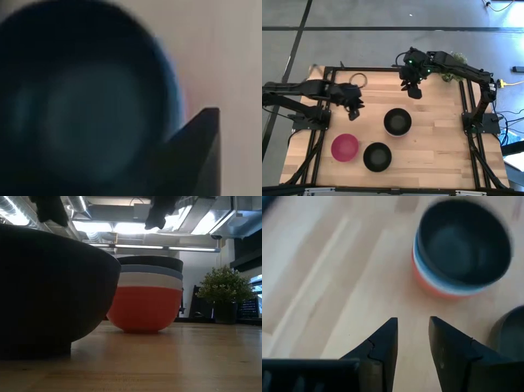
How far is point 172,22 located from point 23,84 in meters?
0.14

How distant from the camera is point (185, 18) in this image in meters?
0.39

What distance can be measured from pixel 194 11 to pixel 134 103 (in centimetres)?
12.5

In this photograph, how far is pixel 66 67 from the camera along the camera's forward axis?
13.04 inches

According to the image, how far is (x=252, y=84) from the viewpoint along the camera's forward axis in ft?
1.20

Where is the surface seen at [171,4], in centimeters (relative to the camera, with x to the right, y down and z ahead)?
(3.9, -8.8, 39.8)

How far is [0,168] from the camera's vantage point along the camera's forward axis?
305 mm

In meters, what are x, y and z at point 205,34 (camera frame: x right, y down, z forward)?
(0.068, -0.058, 0.385)

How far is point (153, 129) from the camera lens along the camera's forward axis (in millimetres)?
308

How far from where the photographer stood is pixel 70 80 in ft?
1.09

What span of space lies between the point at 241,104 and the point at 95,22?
147 mm

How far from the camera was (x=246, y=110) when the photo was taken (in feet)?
1.19

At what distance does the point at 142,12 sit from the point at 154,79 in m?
0.12

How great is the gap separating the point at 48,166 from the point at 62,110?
0.04 metres

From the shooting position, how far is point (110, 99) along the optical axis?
1.061 feet

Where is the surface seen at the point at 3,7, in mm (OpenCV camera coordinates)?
(-121, -90, 446)

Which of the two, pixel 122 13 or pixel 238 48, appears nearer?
pixel 122 13

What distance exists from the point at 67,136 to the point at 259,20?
192mm

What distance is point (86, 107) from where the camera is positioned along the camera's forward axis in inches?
12.92
